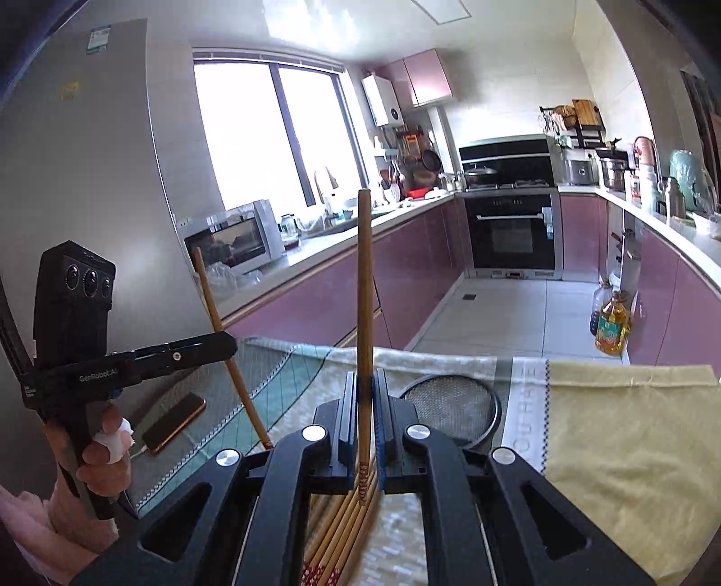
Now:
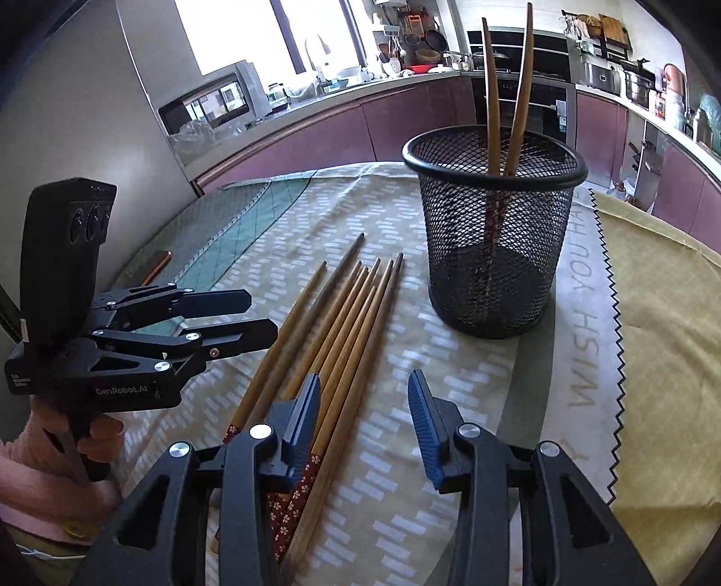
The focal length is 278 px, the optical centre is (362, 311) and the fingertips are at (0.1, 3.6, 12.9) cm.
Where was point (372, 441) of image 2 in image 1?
[371, 563]
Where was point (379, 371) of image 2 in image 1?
[375, 529]
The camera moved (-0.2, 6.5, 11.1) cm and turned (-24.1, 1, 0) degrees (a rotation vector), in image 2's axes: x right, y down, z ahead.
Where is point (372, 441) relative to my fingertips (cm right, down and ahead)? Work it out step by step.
In image 1: (371, 563)
Lens distortion: too large to triangulate
Estimated depth ≈ 12.7 cm
Right of the camera ≈ 0.5 cm
Down from the camera ≈ 6.4 cm
Offset = (right, down, depth) - fingertips = (0.5, 6.4, 12.7) - (0.1, 3.6, 12.9) = (0.4, 2.8, -0.2) cm
If I closed now, would that point be between the fingertips? no
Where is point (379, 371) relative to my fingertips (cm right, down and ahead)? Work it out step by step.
In image 1: (375, 529)
Lens distortion: too large to triangulate
Estimated depth ≈ 15.2 cm
Right of the camera = (x - centre x) × depth / focal length = (379 - 362) × 15.2 / 278 = 0.9 cm
Down from the camera = (y - centre y) × depth / focal length = (371 - 311) × 15.2 / 278 = 3.3 cm
Offset = (right, down, depth) - fingertips = (0.9, 3.3, 15.2) - (0.1, 3.6, 12.9) = (0.8, -0.3, 2.3) cm
If I closed now, would that point be between the fingertips? no
